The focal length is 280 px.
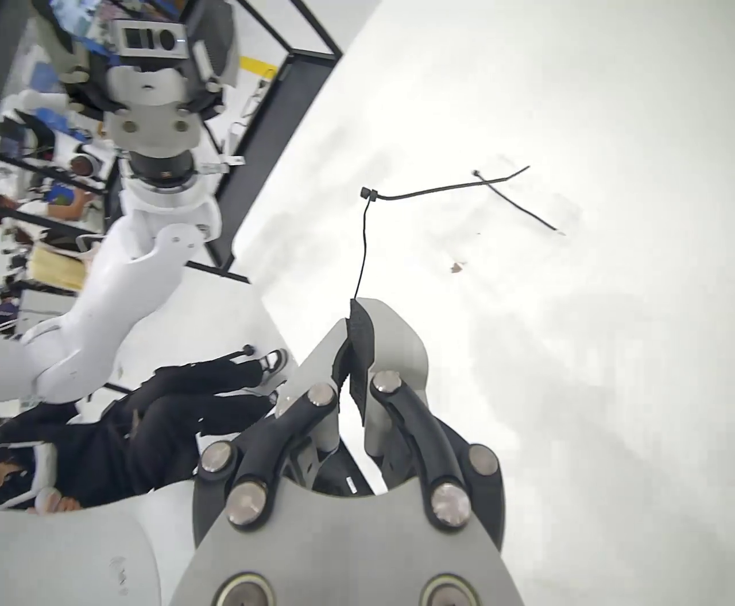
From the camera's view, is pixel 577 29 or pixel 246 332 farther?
pixel 246 332

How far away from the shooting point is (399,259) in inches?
13.33

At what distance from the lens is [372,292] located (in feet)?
1.158

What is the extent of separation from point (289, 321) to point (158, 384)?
693 millimetres

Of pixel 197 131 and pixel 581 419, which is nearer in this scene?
pixel 581 419

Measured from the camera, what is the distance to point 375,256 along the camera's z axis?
0.360 meters

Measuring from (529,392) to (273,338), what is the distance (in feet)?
3.791

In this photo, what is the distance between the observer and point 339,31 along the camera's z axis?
4.586 feet

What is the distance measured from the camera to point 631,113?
0.216 metres

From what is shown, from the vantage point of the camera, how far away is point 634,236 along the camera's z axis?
0.680 ft

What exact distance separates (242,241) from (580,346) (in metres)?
0.558

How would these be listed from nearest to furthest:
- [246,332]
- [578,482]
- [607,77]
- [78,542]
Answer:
1. [578,482]
2. [607,77]
3. [78,542]
4. [246,332]

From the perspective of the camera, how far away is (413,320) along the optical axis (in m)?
0.315

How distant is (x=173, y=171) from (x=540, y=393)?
0.408m

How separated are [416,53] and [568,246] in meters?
0.352

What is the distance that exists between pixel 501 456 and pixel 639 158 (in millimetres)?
288

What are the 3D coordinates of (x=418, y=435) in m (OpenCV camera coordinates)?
(0.015, 0.034, 0.069)

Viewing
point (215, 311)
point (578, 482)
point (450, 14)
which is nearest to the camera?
point (578, 482)

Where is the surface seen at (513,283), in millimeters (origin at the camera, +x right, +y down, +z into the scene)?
(150, -16, 259)

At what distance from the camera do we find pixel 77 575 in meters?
0.235

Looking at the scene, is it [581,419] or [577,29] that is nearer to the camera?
[581,419]

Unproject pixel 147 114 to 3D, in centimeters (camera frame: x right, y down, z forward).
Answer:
(-17.4, -15.6, 21.7)

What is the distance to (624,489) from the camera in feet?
0.607
